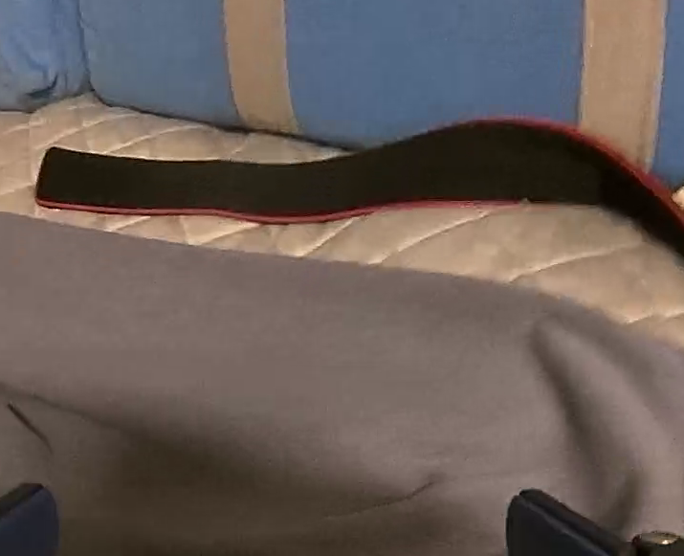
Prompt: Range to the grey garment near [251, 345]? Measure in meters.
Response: 0.338m

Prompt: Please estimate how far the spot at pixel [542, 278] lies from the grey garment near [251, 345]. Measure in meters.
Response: 0.142m

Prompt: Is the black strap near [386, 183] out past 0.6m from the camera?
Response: No

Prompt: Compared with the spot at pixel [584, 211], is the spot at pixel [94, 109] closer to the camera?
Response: No

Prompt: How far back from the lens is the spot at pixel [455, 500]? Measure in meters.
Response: 0.250m

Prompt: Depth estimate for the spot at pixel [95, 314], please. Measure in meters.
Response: 0.375m

